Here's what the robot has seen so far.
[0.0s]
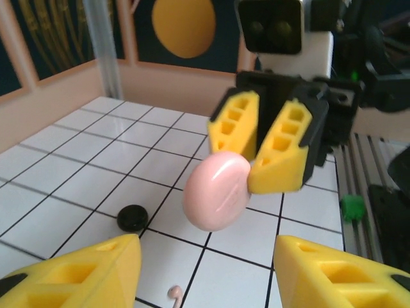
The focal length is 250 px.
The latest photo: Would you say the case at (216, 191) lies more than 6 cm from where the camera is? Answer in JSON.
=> {"estimate": true}
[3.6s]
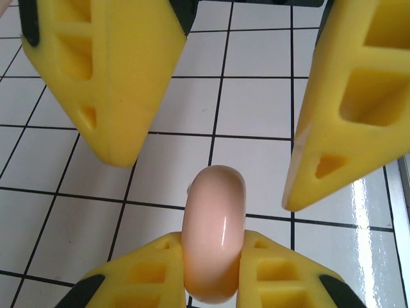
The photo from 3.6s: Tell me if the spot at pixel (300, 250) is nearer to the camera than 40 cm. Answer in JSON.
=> {"estimate": true}
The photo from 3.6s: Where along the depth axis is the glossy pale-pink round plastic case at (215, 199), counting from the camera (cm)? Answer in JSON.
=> {"estimate_cm": 8}
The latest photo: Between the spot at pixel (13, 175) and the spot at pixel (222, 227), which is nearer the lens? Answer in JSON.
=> {"estimate": "spot at pixel (222, 227)"}
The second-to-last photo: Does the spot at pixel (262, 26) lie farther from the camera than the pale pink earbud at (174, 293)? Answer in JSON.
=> {"estimate": false}
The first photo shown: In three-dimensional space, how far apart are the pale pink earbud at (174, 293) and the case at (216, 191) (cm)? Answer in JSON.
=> {"estimate_cm": 24}
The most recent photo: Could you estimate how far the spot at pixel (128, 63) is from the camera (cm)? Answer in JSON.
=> {"estimate_cm": 6}
